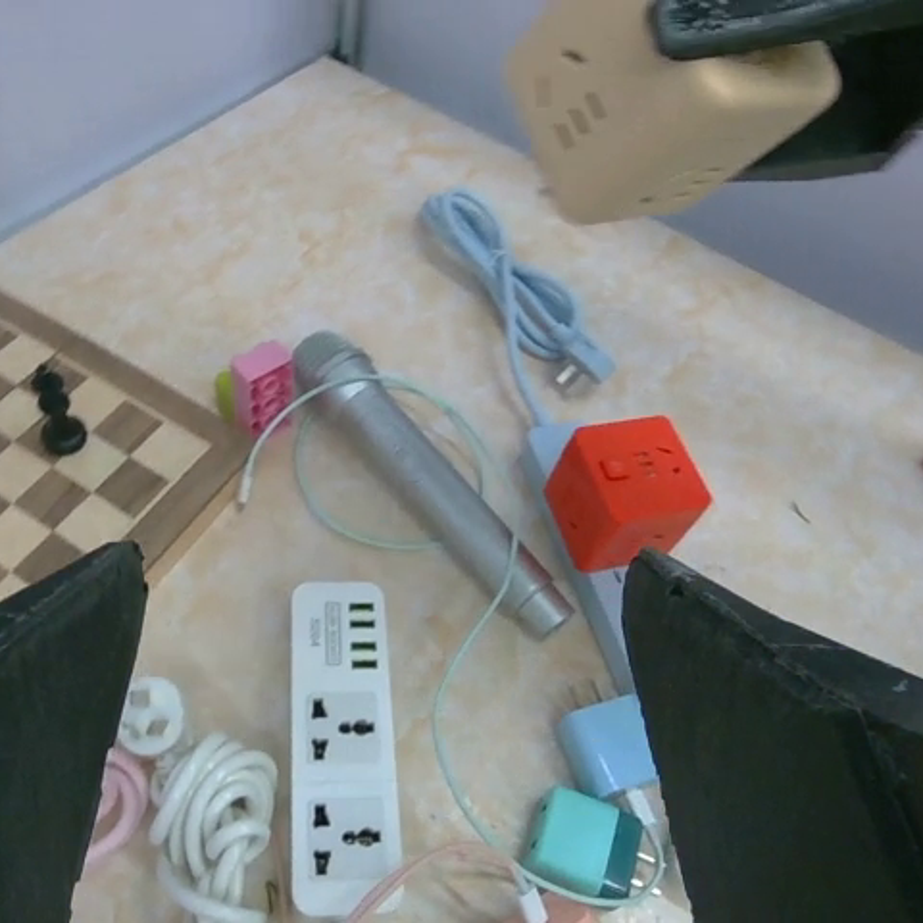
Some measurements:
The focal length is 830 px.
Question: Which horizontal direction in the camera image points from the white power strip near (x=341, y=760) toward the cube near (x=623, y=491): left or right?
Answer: right

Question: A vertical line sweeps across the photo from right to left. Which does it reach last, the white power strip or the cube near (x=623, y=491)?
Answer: the white power strip

